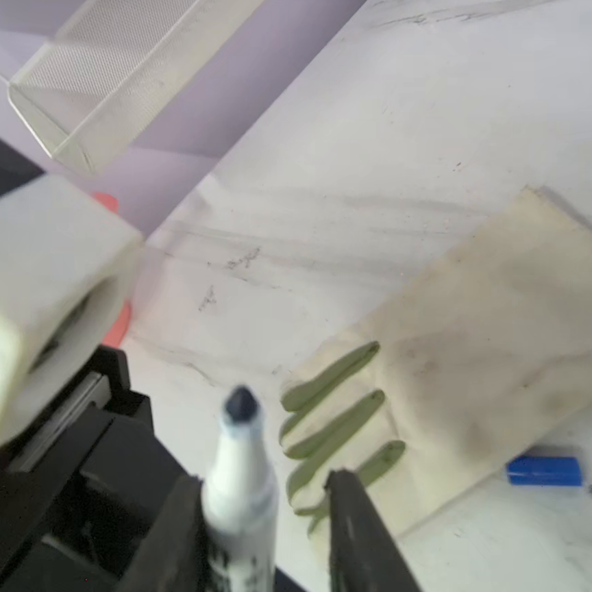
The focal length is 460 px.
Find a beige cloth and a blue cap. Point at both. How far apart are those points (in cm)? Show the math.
Beige cloth: pixel (534, 317), depth ≈ 28.6 cm
Blue cap: pixel (534, 471), depth ≈ 24.4 cm
Offset in the image plane ≈ 7.4 cm
Depth offset = 28.6 - 24.4 = 4.2 cm
Total distance = sqrt(offset in the image plane^2 + depth offset^2) = sqrt(7.4^2 + 4.2^2) = 8.5 cm
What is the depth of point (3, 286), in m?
0.061
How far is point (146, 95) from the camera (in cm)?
44.4
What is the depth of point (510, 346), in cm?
28.2
